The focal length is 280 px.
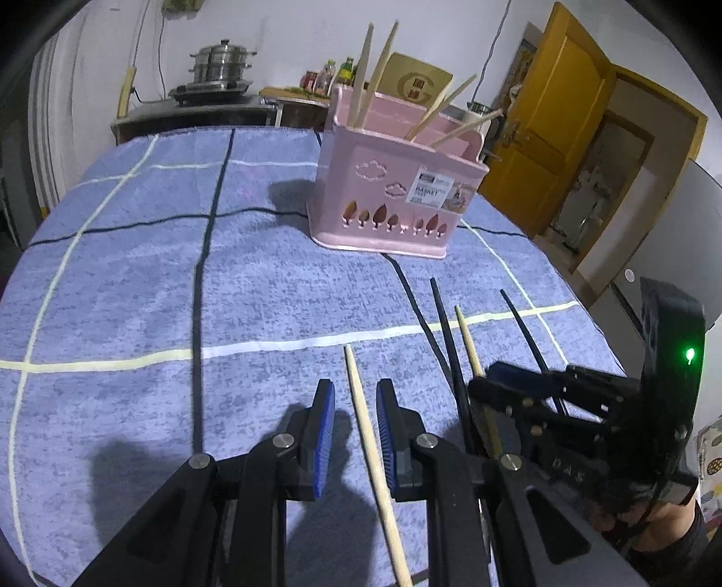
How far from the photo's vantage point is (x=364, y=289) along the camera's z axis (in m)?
0.22

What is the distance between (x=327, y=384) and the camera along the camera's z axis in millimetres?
114

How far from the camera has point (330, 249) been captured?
0.24 metres

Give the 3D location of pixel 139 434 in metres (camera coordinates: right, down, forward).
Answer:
(-0.116, 0.063, 0.103)

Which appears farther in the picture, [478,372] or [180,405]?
[478,372]

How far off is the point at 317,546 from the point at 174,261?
0.703 ft

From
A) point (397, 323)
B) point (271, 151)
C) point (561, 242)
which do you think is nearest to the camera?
point (397, 323)

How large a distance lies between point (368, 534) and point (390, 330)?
13.5 cm

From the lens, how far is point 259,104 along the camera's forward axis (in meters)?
0.79

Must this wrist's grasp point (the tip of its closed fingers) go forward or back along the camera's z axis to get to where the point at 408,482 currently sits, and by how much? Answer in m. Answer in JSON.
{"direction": "back", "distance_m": 0.066}

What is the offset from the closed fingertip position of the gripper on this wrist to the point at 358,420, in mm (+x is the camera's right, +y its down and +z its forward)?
(0, 24, 18)

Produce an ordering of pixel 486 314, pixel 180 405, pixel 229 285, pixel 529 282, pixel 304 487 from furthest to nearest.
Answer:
pixel 529 282 > pixel 486 314 > pixel 229 285 > pixel 180 405 > pixel 304 487

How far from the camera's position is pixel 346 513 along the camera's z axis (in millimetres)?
112

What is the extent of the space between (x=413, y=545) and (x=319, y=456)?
9.3 cm

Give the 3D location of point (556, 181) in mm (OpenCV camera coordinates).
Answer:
(1400, -950, 1410)

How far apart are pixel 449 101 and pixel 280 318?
23.8cm

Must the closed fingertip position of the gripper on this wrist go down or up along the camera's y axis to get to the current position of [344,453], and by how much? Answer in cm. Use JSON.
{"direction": "down", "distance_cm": 3.8}

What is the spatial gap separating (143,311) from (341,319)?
142 mm

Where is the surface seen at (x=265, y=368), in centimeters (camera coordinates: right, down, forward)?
(-5.4, 3.0, 15.3)

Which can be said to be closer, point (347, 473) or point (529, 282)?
point (347, 473)

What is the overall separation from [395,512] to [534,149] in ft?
6.09

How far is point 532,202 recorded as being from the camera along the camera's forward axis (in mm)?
1539

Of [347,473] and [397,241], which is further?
[397,241]

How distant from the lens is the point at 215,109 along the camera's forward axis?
0.73 meters

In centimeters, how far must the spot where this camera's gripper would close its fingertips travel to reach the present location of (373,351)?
5.4

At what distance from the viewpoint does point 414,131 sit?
208 millimetres

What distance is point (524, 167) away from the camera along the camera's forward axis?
4.251 feet
